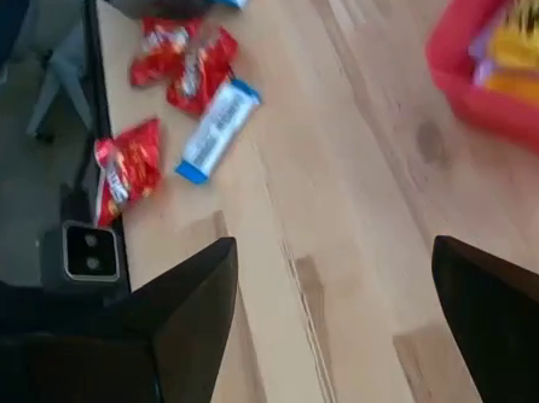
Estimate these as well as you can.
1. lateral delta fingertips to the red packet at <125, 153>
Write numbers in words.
left six inches
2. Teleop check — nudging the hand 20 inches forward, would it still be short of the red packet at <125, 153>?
no
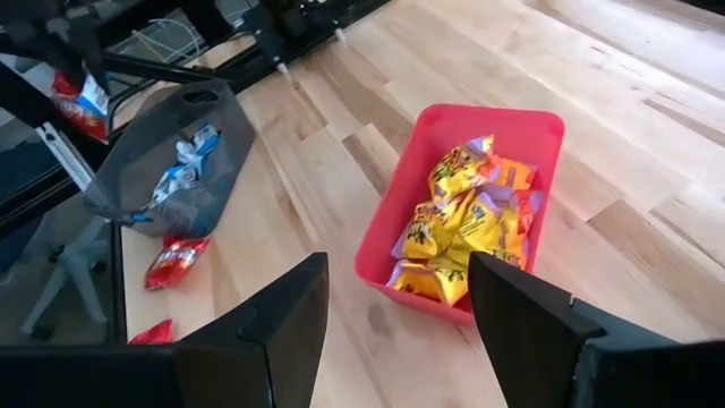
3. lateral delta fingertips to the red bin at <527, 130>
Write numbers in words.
right five inches
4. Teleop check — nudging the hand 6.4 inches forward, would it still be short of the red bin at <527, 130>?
yes
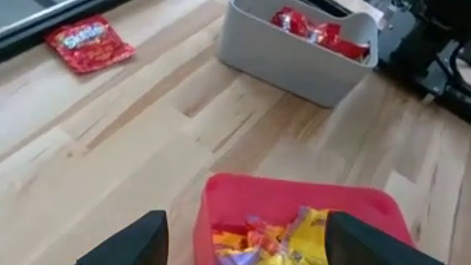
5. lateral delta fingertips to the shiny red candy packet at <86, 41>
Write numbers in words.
left six inches
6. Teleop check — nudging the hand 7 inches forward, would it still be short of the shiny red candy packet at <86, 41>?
yes
